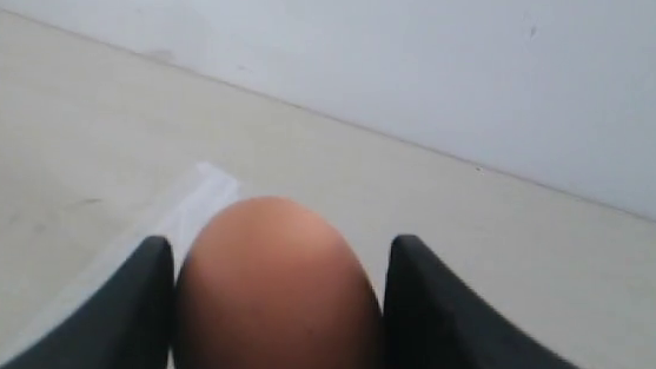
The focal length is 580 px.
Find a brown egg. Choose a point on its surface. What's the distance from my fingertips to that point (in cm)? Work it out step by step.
Where the fingertips would meet: pixel (281, 277), depth ≈ 12.0 cm
Brown egg: pixel (277, 325), depth ≈ 9.5 cm
Ahead = object depth - fingertip depth = 9.5 - 12.0 = -2.5 cm
Right of the fingertips ≈ -0.1 cm
Down from the fingertips ≈ 0.1 cm
Straight-line distance = sqrt(ahead^2 + right^2 + down^2) = sqrt((-2.5)^2 + (-0.1)^2 + 0.1^2) = 2.5 cm
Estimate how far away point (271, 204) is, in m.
0.114
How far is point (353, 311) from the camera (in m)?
0.101
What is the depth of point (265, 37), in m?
0.367
